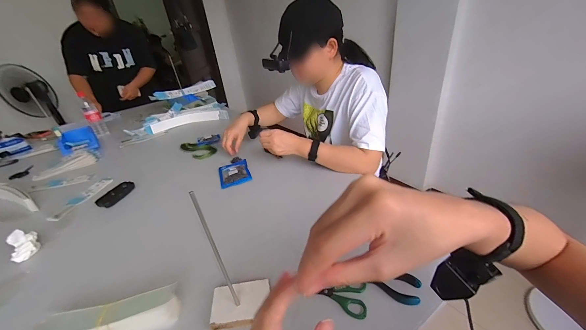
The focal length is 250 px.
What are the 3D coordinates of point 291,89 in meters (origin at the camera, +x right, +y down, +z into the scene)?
(-0.005, -0.306, 1.032)

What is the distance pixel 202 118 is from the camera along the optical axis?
1.333m

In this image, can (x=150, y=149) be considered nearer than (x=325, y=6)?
No

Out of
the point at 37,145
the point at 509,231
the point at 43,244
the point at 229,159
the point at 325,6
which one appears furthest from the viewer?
the point at 37,145

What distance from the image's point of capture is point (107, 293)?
454 mm

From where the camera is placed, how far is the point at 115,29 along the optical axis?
1612mm

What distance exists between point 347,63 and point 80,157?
1074 mm

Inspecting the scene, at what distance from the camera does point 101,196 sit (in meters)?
0.768

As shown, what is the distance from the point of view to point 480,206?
0.237m

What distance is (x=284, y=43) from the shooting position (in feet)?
2.536

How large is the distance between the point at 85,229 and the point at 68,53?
1505 millimetres

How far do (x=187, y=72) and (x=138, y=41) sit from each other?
70.2 centimetres

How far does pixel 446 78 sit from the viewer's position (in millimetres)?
1427

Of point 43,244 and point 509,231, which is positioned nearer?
point 509,231

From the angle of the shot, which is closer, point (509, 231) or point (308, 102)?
point (509, 231)

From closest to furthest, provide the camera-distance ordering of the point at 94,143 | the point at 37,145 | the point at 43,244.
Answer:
the point at 43,244, the point at 94,143, the point at 37,145

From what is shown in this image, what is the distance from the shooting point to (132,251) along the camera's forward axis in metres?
0.547

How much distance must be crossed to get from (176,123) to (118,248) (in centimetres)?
86.0

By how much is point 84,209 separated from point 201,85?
1086mm

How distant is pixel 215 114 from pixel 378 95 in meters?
0.893

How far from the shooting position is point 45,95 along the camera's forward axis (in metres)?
1.944

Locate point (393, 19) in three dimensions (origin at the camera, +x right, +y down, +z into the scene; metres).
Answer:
(0.562, -0.816, 1.422)

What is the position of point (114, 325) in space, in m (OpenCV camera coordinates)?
(-0.286, 0.256, 0.406)
